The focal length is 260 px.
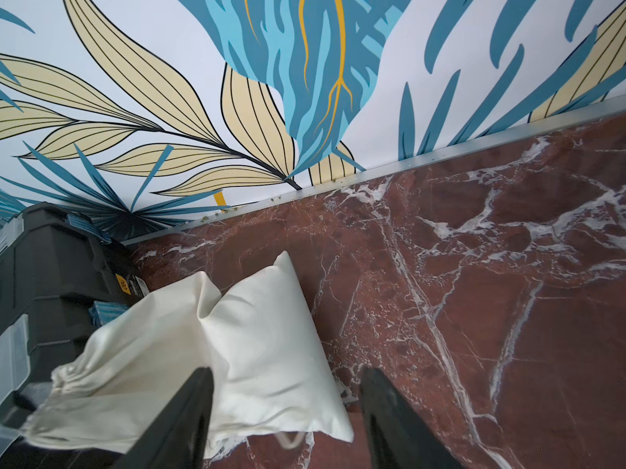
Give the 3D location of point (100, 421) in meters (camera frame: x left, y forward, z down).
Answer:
(0.155, 0.178, 0.127)

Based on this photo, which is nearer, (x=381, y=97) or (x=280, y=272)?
(x=280, y=272)

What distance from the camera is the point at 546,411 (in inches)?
9.13

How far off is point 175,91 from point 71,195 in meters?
0.34

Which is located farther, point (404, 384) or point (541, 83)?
point (541, 83)

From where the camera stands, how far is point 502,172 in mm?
336

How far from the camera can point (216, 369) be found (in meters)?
0.24

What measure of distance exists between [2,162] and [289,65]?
51.9 centimetres

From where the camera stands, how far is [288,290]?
0.953 feet

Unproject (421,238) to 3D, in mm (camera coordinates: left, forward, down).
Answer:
(-128, 332, 4)

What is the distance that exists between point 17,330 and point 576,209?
0.56 metres

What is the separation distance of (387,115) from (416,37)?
8.6cm

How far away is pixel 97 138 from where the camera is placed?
36.8 centimetres

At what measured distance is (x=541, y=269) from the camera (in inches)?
10.96

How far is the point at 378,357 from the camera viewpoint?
0.29 metres

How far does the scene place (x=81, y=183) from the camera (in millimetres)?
442

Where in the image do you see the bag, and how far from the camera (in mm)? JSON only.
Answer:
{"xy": [260, 344], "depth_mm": 247}

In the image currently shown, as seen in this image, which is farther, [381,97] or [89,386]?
[381,97]
